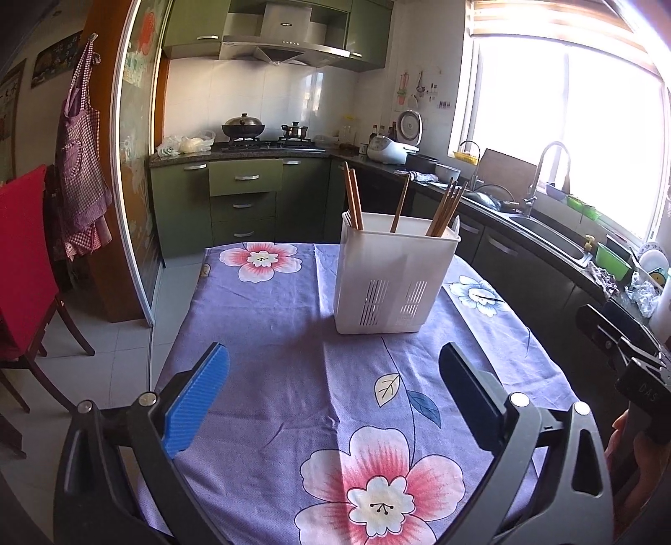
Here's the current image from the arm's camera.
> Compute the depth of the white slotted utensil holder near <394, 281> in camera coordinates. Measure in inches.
approx. 12.1 in
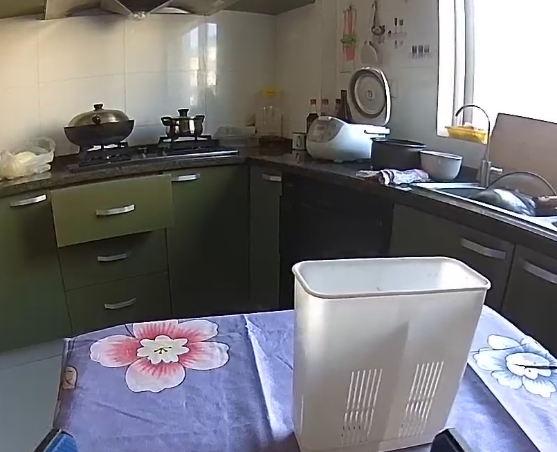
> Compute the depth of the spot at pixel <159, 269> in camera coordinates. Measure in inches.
approx. 71.7 in
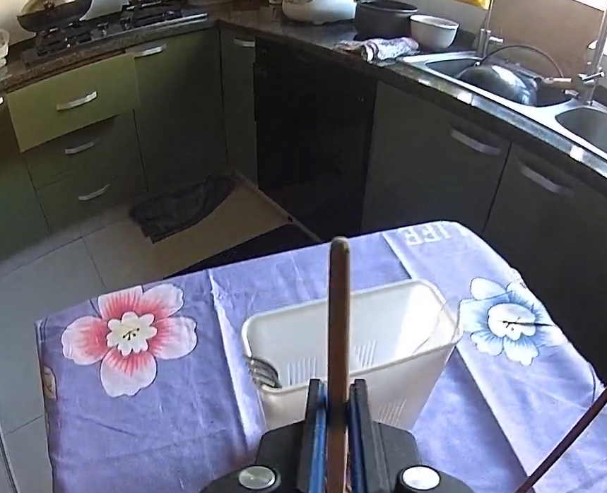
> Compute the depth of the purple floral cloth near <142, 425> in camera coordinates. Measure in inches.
approx. 15.1 in
